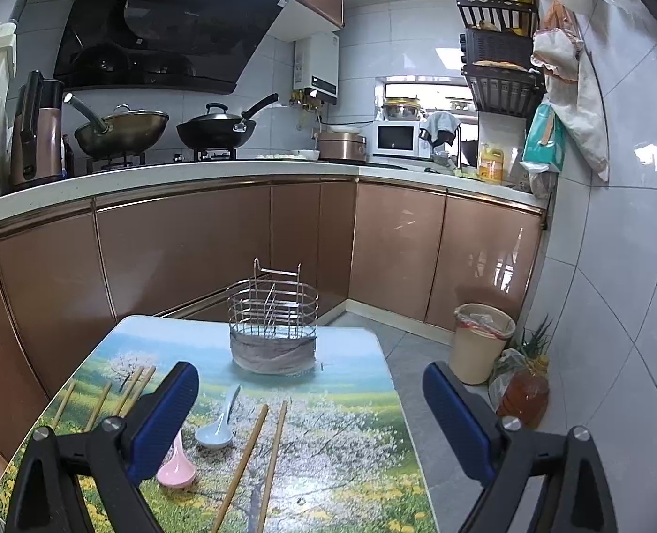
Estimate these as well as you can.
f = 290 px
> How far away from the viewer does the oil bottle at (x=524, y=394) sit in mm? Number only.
663
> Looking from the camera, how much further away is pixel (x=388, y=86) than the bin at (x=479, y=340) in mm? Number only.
767
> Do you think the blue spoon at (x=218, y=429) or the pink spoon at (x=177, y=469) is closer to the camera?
pink spoon
